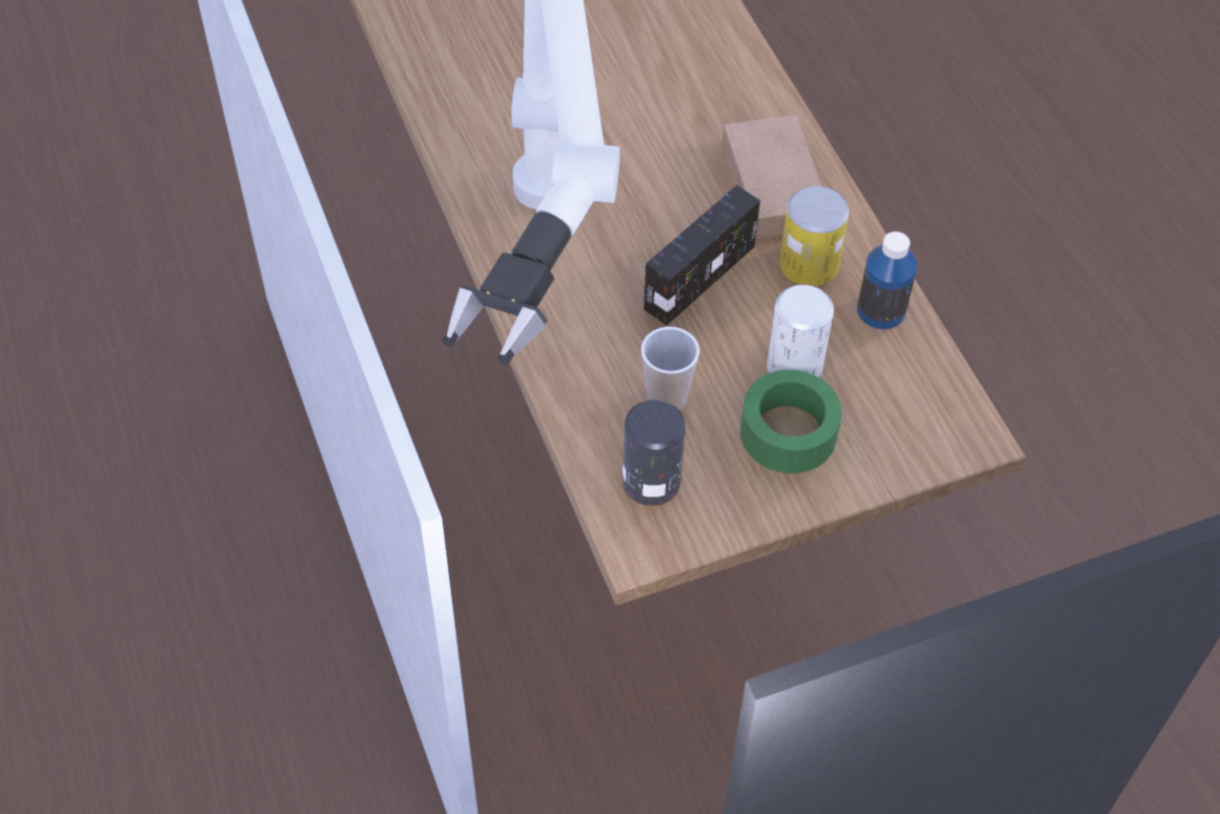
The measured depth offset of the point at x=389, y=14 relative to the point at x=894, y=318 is thirty-two centimetres.
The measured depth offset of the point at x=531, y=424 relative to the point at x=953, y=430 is eighty-one centimetres.
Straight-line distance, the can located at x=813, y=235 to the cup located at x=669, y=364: twenty-three centimetres.
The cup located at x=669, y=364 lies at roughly two hundred five centimetres from the camera.
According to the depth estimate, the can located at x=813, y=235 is two hundred nine centimetres from the camera.
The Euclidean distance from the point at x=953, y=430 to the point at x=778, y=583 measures seventy-one centimetres.
